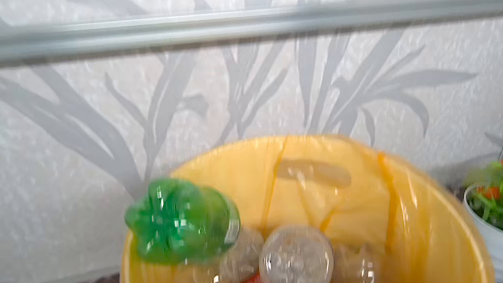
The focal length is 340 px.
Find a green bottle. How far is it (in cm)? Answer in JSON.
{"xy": [182, 222], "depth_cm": 24.2}
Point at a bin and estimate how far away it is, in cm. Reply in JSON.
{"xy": [323, 183], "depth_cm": 38.8}
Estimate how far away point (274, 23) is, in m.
0.474
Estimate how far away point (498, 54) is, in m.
0.655
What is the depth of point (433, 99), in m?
0.667
